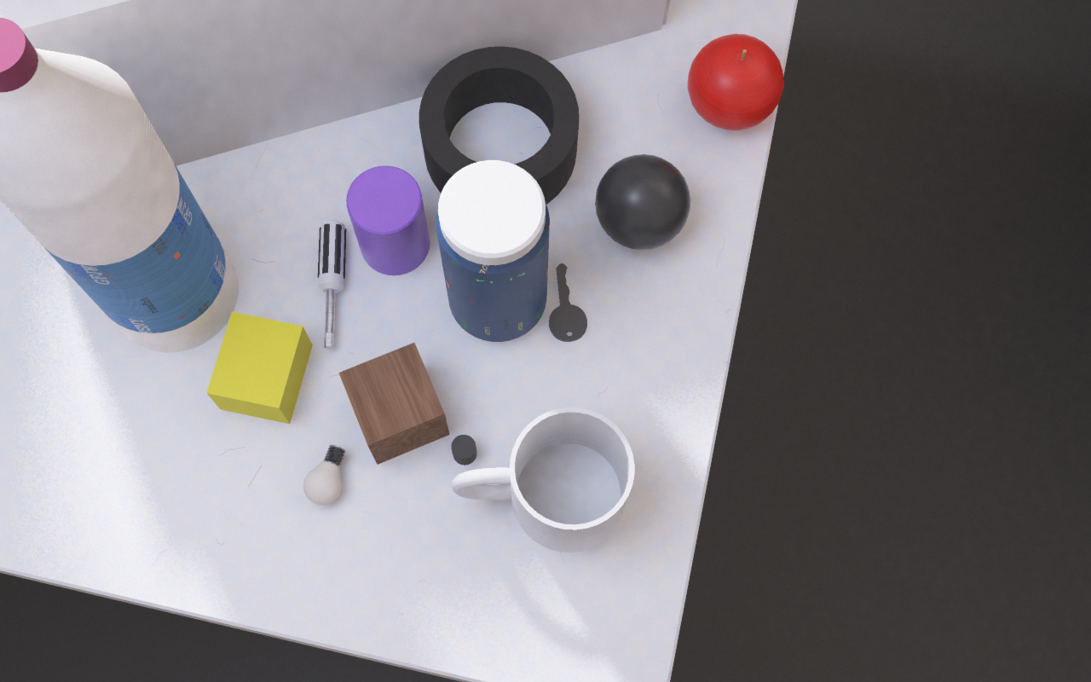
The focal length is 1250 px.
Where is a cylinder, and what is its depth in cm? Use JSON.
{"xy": [389, 220], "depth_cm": 80.5}
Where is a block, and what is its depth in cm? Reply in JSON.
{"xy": [395, 403], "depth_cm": 78.7}
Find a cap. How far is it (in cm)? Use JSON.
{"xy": [464, 449], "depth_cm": 81.2}
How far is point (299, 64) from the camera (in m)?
0.829
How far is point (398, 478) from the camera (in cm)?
82.4
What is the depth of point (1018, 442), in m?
1.554
